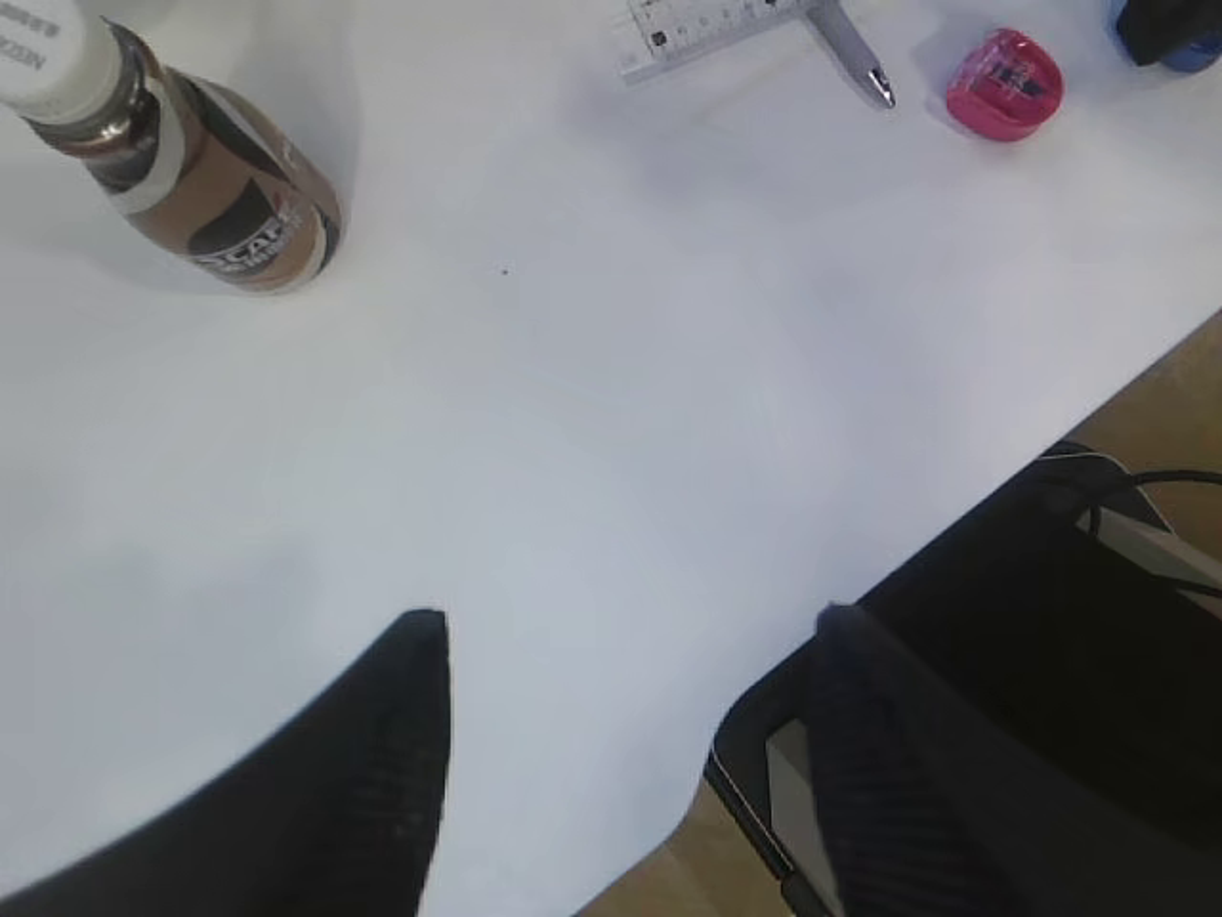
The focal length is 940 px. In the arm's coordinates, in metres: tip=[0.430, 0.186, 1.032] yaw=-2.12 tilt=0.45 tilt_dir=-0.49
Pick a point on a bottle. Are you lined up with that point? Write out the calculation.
Bottle: pixel (201, 172)
Where the gripper would land: (635, 556)
Gap right in the image ≈ -0.133 m
Gap up in the image ≈ 0.119 m
Image right, in the arm's axes = (cos(yaw), sin(yaw)) = (cos(-2.12), sin(-2.12)) = (-0.522, -0.853)
Image up, in the arm's axes = (-sin(yaw), cos(yaw)) = (0.853, -0.522)
Move = gap right × image right + gap up × image up = -0.133 × (-0.522, -0.853) + 0.119 × (0.853, -0.522) = (0.171, 0.051) m
Target = tip + move = (0.430, 0.186) + (0.171, 0.051) = (0.601, 0.237) m
Distance to move = √(0.171² + 0.051²) = 0.178 m
Lined up (within 0.02 m)? 0.178 ≥ 0.02, so no
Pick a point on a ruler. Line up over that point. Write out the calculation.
Ruler: pixel (659, 37)
Where the gripper would land: (635, 556)
Gap right in the image ≈ 0.008 m
Gap up in the image ≈ 0.217 m
Image right, in the arm's axes = (cos(yaw), sin(yaw)) = (cos(-2.12), sin(-2.12)) = (-0.522, -0.853)
Image up, in the arm's axes = (-sin(yaw), cos(yaw)) = (0.853, -0.522)
Move = gap right × image right + gap up × image up = 0.008 × (-0.522, -0.853) + 0.217 × (0.853, -0.522) = (0.181, -0.120) m
Target = tip + move = (0.430, 0.186) + (0.181, -0.120) = (0.611, 0.066) m
Distance to move = √(0.181² + (-0.120)²) = 0.217 m
Lined up already (within 0.02 m)? 0.217 ≥ 0.02, so no
